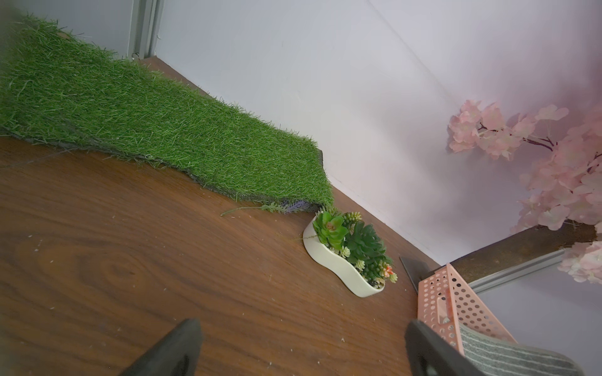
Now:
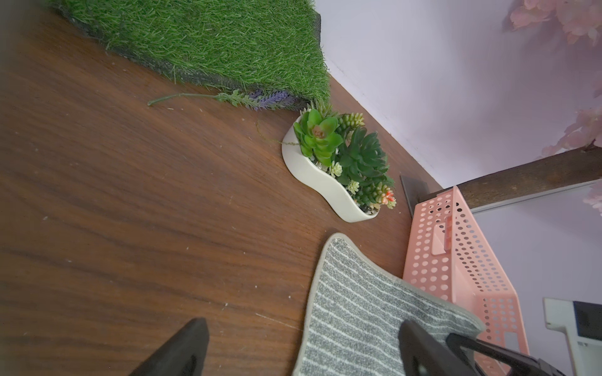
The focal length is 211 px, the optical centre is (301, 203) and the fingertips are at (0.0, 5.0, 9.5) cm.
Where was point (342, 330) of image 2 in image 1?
out of view
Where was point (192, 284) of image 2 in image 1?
[246, 343]
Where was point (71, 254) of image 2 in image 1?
[176, 314]
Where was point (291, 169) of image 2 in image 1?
[311, 254]
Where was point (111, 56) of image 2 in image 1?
[203, 190]
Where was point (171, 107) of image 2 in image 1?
[233, 216]
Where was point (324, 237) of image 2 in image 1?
[342, 310]
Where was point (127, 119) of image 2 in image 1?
[209, 225]
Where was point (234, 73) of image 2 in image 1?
[272, 192]
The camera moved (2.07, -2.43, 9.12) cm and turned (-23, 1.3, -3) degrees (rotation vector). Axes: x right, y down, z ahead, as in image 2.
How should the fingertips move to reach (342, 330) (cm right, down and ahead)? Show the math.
Match in image 1: out of view, so can't triangulate
Depth by eye ≈ 24.7 cm
Right of the camera ≈ 4.8 cm
Down from the camera ≈ 13.9 cm
Offset = (right, down, depth) - fingertips = (4.8, 13.9, 24.7) - (0.0, 5.0, 9.5) = (4.8, 8.9, 15.2) cm
Between the fingers? no
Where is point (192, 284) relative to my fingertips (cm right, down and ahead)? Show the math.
Match in image 1: (246, 343)
Lens distortion: small
Without the rotation = (246, 343) rotated by (23, -1.3, 3) degrees = (245, 240)
Shift in x = 245 - 192 = 53 px
Pixels from centre = 245 - 301 = -56 px
Depth = (focal length * move right - pixels from centre * move ahead) / shift = (211 * 2.07 - (-56) * 9.12) / 53 = (436.77 - (-510.72)) / 53 = 947.49 / 53 = 17.9 cm
Right of the camera ≈ -9.3 cm
Down from the camera ≈ 6.4 cm
Offset = (right, down, depth) - fingertips = (-9.3, 6.4, 17.9) - (0.0, 5.0, 9.5) = (-9.3, 1.4, 8.4) cm
Between the fingers? no
